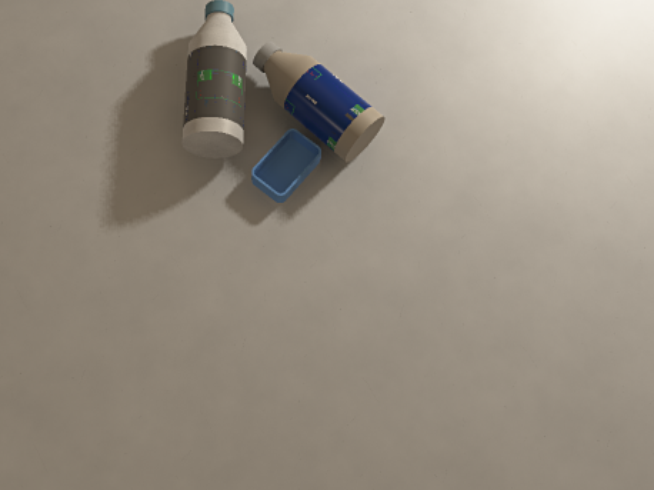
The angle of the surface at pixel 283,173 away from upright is 90°.
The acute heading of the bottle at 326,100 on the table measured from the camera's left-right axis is 43°.
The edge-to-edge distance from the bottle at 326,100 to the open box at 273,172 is 0.6cm.
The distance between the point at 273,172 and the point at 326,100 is 9.0cm.
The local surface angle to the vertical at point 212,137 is 2°.
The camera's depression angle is 70°.
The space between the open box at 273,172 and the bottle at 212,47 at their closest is 2.1cm.
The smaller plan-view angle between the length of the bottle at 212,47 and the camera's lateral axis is 90°.
